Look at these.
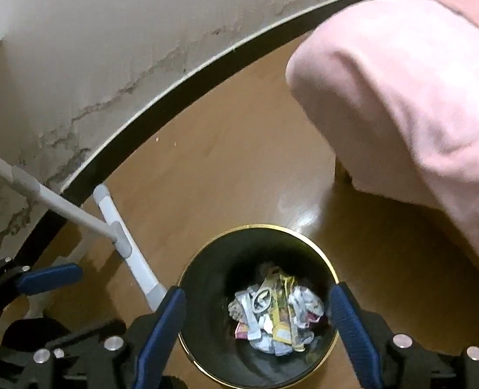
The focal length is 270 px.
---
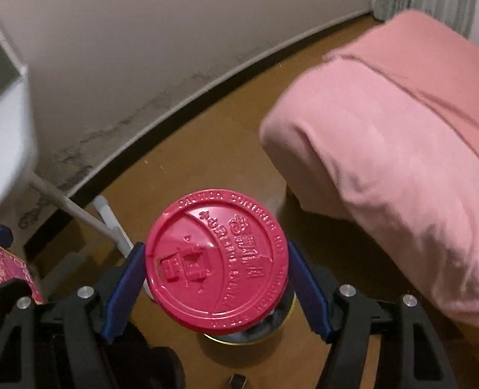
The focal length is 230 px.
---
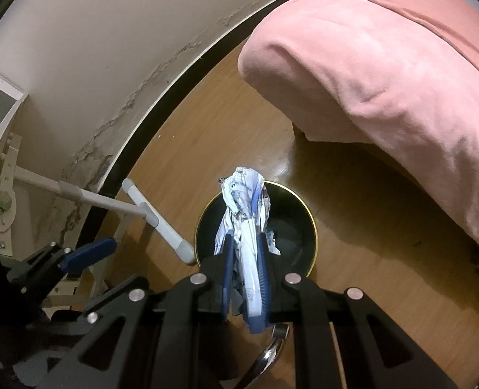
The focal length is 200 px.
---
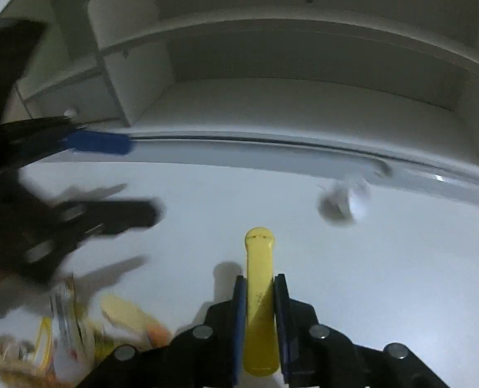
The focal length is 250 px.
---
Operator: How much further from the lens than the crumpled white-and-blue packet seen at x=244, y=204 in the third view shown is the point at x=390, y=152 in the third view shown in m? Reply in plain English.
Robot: From the viewpoint, the point at x=390, y=152 in the third view shown is farther than the crumpled white-and-blue packet seen at x=244, y=204 in the third view shown by approximately 0.087 metres.
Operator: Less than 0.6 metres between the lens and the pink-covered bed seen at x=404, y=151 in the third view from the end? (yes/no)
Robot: yes
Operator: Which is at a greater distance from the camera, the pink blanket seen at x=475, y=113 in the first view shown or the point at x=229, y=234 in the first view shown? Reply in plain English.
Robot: Of the pink blanket seen at x=475, y=113 in the first view shown and the point at x=229, y=234 in the first view shown, the camera is farther from the point at x=229, y=234 in the first view shown.
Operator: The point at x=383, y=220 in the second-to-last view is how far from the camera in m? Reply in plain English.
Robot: The range from the camera to the point at x=383, y=220 in the second-to-last view is 0.489 metres.
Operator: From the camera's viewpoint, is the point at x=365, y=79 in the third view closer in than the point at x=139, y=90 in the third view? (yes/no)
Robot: yes
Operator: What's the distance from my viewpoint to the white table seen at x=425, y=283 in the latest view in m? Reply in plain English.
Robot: From where the picture was taken, the white table seen at x=425, y=283 in the latest view is about 0.137 metres away.
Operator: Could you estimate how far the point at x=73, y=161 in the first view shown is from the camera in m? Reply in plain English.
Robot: Relative to the camera, the point at x=73, y=161 in the first view shown sits at a depth of 0.763 metres.
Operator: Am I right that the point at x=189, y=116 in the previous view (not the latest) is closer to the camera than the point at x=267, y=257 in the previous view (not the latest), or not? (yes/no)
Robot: no
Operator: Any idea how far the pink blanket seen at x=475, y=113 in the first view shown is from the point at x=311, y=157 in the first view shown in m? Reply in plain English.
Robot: From the pink blanket seen at x=475, y=113 in the first view shown to the point at x=311, y=157 in the first view shown it is 0.517 metres.
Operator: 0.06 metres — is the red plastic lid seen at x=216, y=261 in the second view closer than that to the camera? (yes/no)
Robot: no
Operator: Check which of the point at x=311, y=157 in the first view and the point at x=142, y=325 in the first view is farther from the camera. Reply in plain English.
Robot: Looking at the point at x=311, y=157 in the first view and the point at x=142, y=325 in the first view, the one further back is the point at x=311, y=157 in the first view.
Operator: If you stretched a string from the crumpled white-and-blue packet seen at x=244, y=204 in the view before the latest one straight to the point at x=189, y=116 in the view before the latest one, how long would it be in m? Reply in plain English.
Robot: distance from the crumpled white-and-blue packet seen at x=244, y=204 in the view before the latest one to the point at x=189, y=116 in the view before the latest one is roughly 0.800 metres
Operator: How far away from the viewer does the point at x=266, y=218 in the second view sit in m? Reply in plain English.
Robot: From the lens, the point at x=266, y=218 in the second view is about 0.114 metres away.
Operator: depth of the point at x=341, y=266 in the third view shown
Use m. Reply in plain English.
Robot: The camera depth at the point at x=341, y=266 in the third view shown is 0.503 metres.
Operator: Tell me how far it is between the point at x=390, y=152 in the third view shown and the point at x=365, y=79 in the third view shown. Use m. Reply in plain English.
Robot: As the crow flies, the point at x=390, y=152 in the third view shown to the point at x=365, y=79 in the third view shown is 0.110 metres.
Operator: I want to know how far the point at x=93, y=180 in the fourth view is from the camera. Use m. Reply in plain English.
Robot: The camera depth at the point at x=93, y=180 in the fourth view is 0.261 metres.
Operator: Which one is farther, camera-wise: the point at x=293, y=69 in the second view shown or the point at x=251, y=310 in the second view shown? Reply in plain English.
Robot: Depth comparison of the point at x=293, y=69 in the second view shown and the point at x=251, y=310 in the second view shown: the farther is the point at x=293, y=69 in the second view shown.
